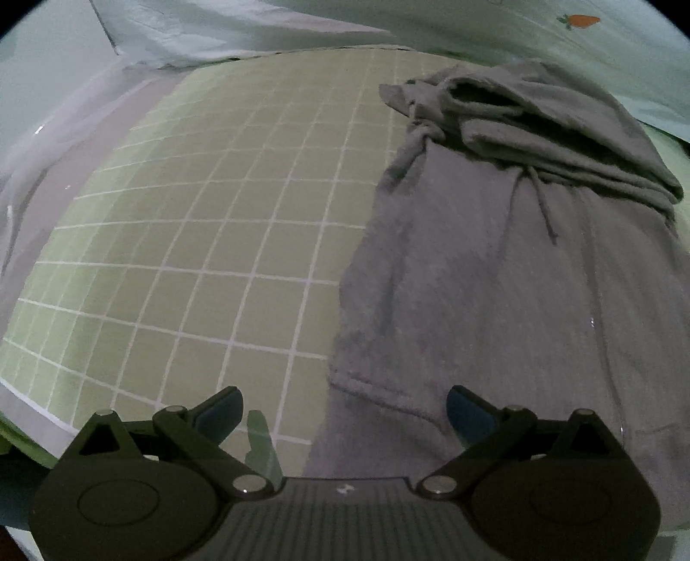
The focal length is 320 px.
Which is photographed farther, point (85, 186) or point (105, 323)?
point (85, 186)

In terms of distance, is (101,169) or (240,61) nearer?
(101,169)

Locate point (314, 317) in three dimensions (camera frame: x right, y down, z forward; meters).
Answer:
(-0.016, 0.007, 0.180)

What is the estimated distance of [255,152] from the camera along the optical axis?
26.0 centimetres

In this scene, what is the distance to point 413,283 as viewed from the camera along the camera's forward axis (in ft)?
0.554

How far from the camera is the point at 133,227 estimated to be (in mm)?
229

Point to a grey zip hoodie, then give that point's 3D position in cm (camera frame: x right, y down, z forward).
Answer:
[509, 276], at (9.9, -1.6, 17.1)

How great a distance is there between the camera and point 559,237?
7.14 inches

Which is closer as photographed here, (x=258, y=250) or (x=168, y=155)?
(x=258, y=250)

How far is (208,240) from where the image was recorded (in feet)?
0.698

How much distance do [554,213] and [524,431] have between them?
0.189 meters

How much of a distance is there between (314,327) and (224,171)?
17.2cm

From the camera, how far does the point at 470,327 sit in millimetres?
159

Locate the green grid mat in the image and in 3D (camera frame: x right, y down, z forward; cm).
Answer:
(207,241), at (-9.7, -4.5, 21.2)

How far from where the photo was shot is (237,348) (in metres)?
0.173

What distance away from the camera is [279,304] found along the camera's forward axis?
18.5cm

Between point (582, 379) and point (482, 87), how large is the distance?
0.765 ft

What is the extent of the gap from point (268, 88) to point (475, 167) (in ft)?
0.938

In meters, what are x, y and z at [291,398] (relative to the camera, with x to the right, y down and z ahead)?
(-0.026, 0.049, 0.159)
